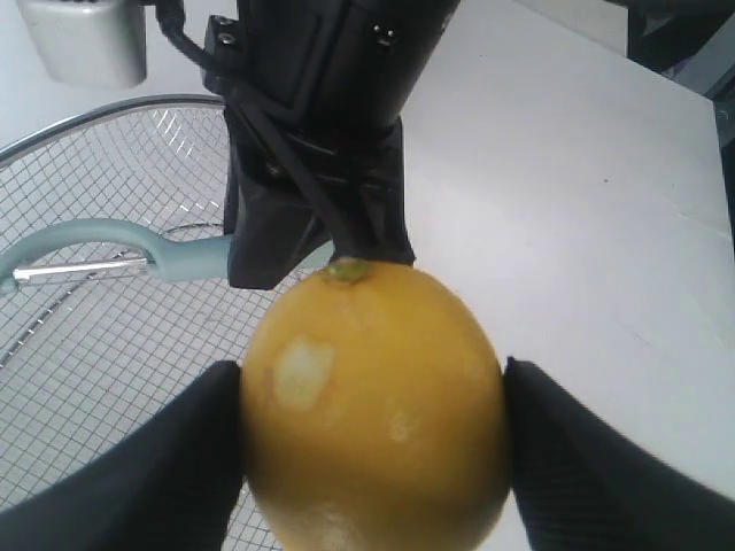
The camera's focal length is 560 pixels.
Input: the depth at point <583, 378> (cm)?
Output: about 37.3 cm
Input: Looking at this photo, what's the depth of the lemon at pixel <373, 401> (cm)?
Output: about 9.1 cm
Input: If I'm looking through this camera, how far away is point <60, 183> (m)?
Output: about 0.295 m
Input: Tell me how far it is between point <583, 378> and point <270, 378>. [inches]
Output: about 12.8 in
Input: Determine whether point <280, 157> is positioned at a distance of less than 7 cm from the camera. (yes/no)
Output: no
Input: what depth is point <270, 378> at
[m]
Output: about 0.097 m
